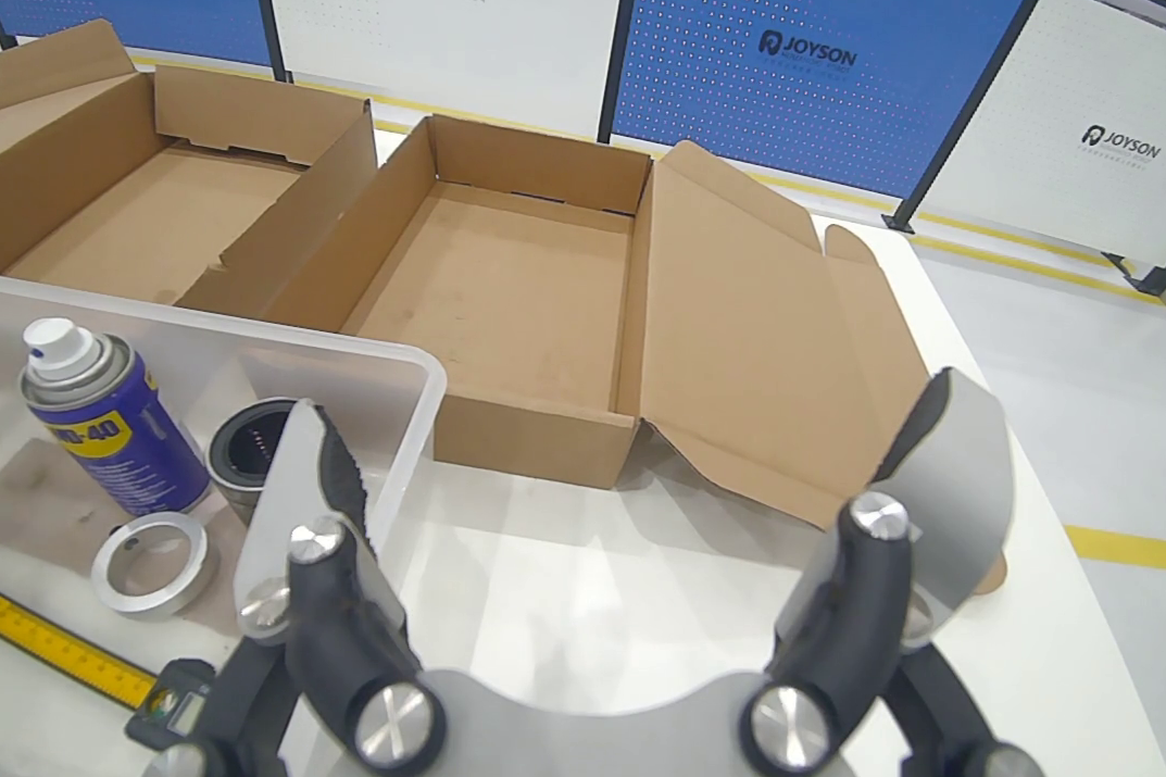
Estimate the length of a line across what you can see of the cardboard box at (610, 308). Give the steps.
Real size ≈ 52.8 cm
Edges: (236, 244), (923, 363)
Apparent size = √((923 - 236)² + (363 - 244)²) = 697 px
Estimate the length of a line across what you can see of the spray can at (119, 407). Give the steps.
Real size ≈ 4.6 cm
Edges: (68, 451), (152, 379)
Apparent size = √((152 - 68)² + (451 - 379)²) = 111 px
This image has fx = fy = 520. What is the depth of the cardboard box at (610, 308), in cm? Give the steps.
Distance = focal length × real size / apparent size = 520 × 52.8 / 697 = 39.4 cm
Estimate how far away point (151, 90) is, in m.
0.456
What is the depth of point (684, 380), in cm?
30.3
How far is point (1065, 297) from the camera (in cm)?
219.4
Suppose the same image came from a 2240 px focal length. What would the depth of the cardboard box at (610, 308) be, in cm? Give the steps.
Distance = focal length × real size / apparent size = 2240 × 52.8 / 697 = 169.7 cm
